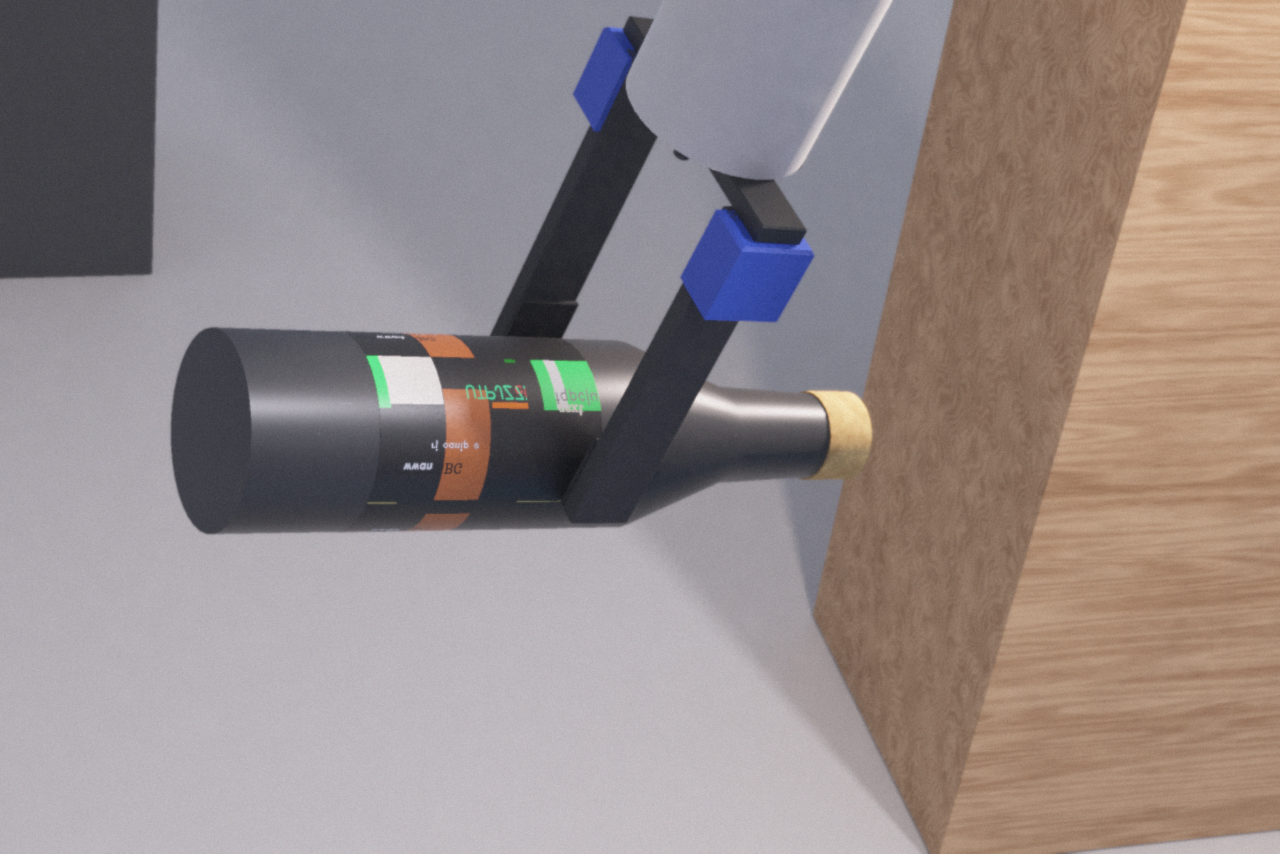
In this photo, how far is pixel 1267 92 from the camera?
151.7 cm

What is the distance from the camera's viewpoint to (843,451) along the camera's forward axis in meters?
0.796

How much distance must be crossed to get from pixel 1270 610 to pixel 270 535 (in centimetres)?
86.4

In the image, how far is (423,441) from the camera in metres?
0.692

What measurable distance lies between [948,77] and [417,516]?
1.167 metres

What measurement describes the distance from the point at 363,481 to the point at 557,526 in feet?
0.261

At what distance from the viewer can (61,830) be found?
179.4cm

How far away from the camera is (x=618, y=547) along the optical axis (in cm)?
217.0

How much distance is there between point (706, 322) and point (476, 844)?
4.016 feet

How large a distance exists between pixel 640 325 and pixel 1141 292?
955 millimetres

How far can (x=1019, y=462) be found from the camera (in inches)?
67.31

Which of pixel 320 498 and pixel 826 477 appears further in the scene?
pixel 826 477

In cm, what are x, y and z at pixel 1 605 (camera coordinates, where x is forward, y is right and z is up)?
(199.2, -53.4, -14.9)

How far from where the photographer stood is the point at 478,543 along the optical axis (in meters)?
2.147

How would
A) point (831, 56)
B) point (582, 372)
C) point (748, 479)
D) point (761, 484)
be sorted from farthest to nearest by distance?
1. point (761, 484)
2. point (748, 479)
3. point (582, 372)
4. point (831, 56)

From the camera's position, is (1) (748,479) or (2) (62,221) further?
(2) (62,221)

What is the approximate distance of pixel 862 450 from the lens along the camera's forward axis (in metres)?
0.800

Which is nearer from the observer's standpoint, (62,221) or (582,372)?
(582,372)

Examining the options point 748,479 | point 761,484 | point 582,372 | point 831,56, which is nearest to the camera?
point 831,56

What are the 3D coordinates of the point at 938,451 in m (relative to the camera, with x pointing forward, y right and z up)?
(1.845, 0.231, -0.019)

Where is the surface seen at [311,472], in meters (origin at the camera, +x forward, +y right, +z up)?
(0.675, -0.093, -0.013)

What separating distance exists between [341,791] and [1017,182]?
0.703m

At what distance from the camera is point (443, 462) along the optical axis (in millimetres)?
697
